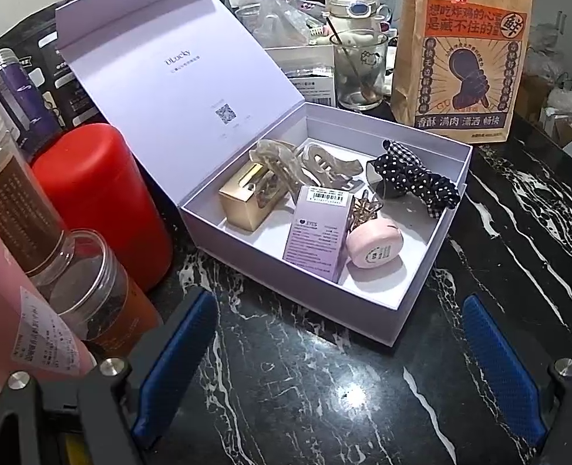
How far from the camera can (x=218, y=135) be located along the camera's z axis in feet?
1.225

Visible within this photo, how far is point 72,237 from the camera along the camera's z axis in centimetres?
25.0

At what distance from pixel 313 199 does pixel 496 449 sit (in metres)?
0.268

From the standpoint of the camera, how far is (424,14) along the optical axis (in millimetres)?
311

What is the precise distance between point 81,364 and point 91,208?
0.411ft

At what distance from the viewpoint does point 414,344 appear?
0.276 metres

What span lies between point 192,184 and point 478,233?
29.8 centimetres

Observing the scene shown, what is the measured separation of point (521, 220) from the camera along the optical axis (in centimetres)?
33.9

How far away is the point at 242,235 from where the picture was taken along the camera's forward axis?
0.381 metres

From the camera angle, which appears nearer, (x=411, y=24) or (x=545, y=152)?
(x=411, y=24)

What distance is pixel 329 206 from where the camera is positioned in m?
0.323

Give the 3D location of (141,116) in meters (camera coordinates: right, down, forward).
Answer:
(-0.150, -0.113, 0.333)

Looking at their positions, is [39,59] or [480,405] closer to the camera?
[480,405]

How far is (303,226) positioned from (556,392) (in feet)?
0.896

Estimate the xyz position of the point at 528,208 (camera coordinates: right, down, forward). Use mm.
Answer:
(277, -22, 347)

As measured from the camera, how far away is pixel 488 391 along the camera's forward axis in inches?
9.22

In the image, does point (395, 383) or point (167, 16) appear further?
point (167, 16)

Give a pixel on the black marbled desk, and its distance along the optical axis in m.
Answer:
(338, 443), 0.234 m
